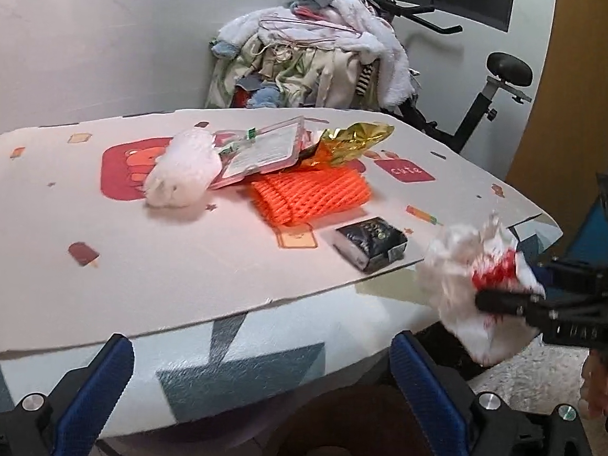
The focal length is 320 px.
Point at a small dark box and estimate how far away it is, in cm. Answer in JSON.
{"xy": [372, 238], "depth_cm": 29.3}
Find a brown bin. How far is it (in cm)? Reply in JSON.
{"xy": [372, 424], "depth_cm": 39.0}
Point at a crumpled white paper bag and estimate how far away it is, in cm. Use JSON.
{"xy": [465, 276], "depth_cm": 19.9}
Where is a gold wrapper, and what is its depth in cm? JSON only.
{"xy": [353, 143], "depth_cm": 35.3}
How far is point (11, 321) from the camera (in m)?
0.19
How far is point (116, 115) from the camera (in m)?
1.12
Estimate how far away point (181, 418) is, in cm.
17.9
